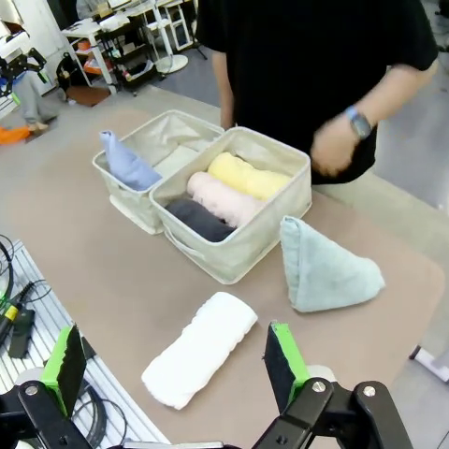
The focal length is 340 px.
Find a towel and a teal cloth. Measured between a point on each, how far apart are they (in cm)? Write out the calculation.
Towel: at (187, 365), depth ≈ 51.8 cm
Teal cloth: at (328, 278), depth ≈ 51.7 cm
Difference in the image plane ≈ 27.0 cm
Depth difference = 51.8 - 51.7 = 0.1 cm
Total distance = √(difference in the image plane² + depth difference²) = √(27.0² + 0.1²) = 27.0 cm
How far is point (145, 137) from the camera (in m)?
0.885
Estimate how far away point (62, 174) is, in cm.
105.8
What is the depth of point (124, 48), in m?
2.901
